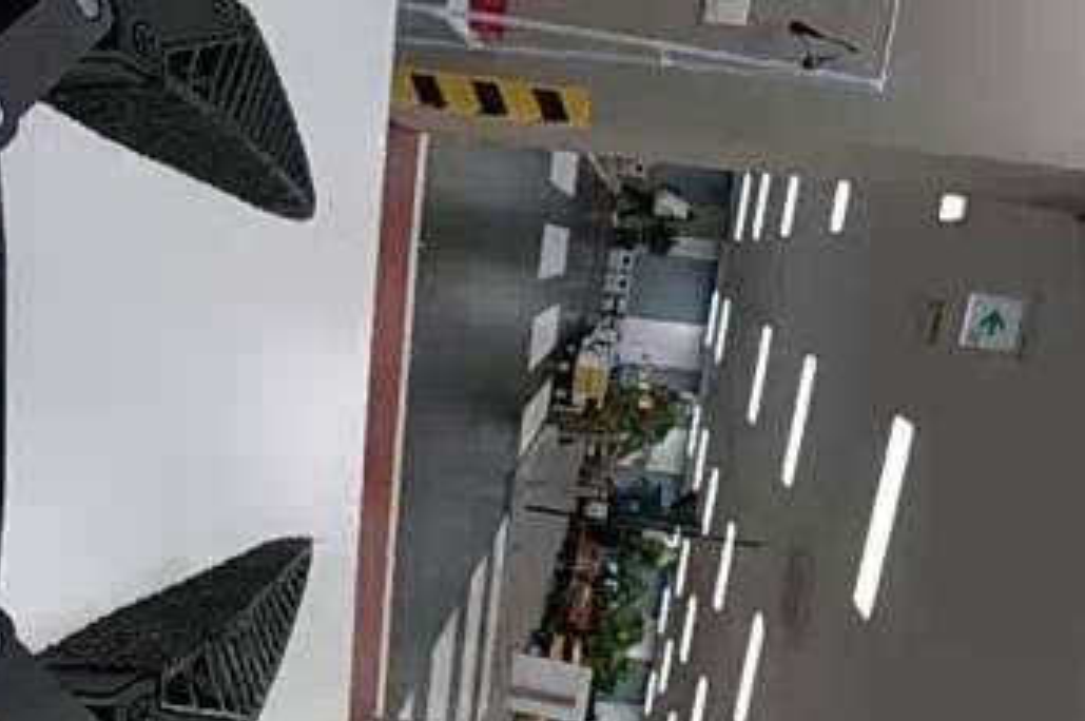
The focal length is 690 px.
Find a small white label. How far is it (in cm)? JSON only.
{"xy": [994, 311], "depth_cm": 290.6}
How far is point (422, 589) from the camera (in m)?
3.945
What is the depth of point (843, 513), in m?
5.117
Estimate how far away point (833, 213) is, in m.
6.440
